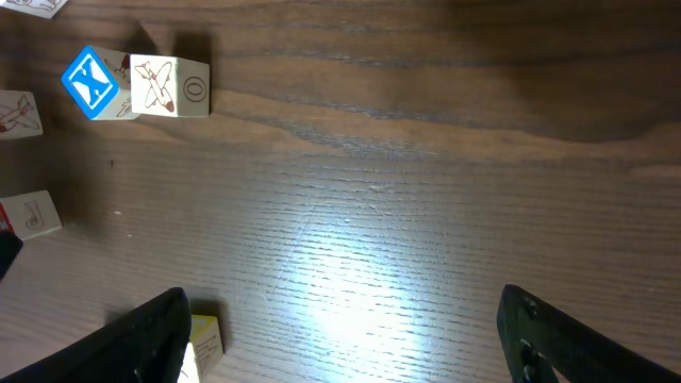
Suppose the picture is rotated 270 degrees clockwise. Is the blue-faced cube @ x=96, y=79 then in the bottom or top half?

bottom

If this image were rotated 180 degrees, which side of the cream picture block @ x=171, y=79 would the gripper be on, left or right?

left

